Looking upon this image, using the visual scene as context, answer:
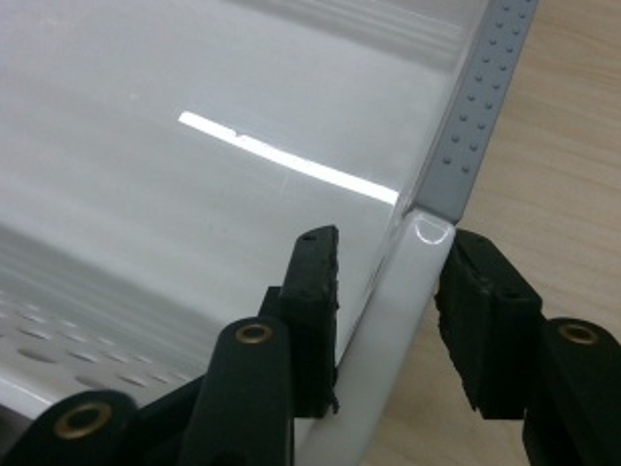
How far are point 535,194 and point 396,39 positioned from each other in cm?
9.9

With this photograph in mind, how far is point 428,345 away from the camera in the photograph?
16.2 centimetres

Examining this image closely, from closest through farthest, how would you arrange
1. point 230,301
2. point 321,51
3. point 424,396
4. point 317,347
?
point 317,347
point 424,396
point 230,301
point 321,51

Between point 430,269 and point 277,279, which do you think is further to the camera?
point 277,279

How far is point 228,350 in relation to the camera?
0.221ft

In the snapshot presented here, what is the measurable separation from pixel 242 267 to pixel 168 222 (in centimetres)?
3.9

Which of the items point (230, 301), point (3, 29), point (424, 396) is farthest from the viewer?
point (3, 29)

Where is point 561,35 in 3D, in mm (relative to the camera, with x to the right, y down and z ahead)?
(125, -98, 207)

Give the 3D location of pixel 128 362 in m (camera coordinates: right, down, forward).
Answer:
(-0.063, 0.045, 0.157)

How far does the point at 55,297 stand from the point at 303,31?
16.3 centimetres

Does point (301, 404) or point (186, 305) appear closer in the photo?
point (301, 404)

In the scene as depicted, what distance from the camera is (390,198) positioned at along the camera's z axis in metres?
0.18

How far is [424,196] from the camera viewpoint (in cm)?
8.1

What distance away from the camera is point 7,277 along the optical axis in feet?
0.62

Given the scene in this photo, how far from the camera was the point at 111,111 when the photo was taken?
0.696 feet

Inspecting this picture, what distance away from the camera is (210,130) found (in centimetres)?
20.3

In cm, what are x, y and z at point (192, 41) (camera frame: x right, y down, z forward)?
(-5.7, -9.4, 22.0)

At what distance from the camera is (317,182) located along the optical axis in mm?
189

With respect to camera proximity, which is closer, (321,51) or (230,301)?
(230,301)

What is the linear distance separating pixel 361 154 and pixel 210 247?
75 mm

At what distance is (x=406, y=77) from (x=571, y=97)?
7.8cm

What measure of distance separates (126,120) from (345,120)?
10.2 cm

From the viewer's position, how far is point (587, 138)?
18.6 cm
